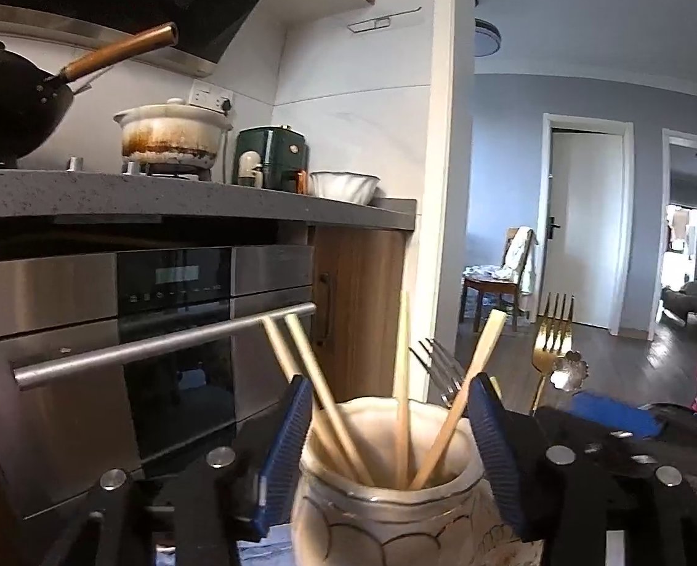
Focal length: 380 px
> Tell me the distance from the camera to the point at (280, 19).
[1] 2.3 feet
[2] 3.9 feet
2
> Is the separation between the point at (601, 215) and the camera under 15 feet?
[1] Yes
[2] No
1
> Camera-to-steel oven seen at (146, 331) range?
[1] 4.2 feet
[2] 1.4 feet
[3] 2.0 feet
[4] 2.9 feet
2
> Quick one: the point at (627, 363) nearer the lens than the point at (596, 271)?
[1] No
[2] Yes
2
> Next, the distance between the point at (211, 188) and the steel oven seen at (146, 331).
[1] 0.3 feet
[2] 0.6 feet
2
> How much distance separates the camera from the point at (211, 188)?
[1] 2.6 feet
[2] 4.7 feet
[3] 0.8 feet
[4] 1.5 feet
4
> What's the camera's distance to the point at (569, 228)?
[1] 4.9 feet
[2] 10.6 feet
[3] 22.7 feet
2
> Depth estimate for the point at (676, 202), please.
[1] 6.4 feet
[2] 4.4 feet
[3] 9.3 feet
3
